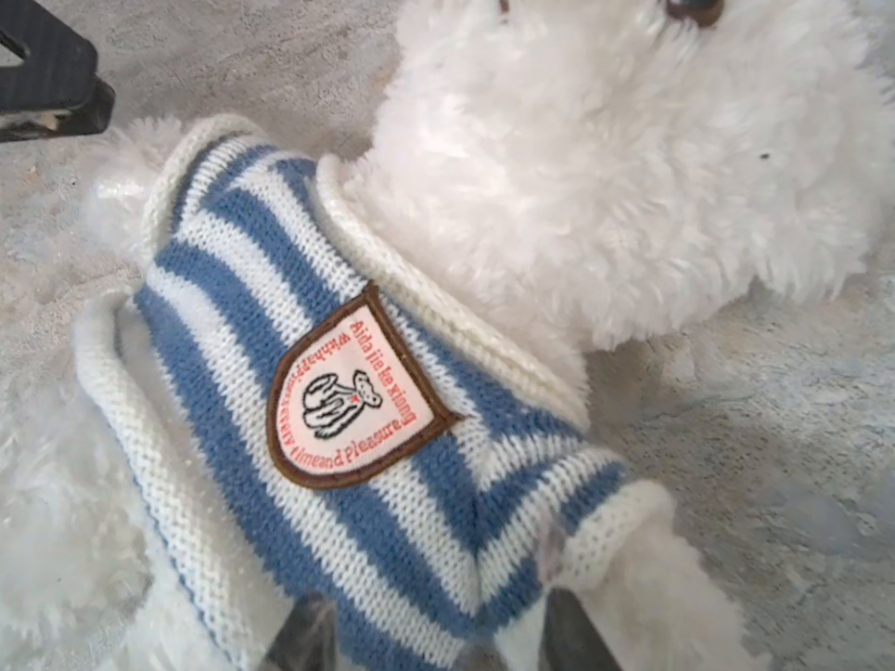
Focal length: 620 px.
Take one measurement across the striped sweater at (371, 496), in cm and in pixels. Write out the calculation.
Real size: about 12.1 cm
Edges: (144, 269), (503, 628)
Size in pixels = sqrt((503 - 144)^2 + (628 - 269)^2) = 508 px
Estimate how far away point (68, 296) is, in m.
0.294
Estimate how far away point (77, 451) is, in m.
0.156
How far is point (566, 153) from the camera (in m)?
0.139
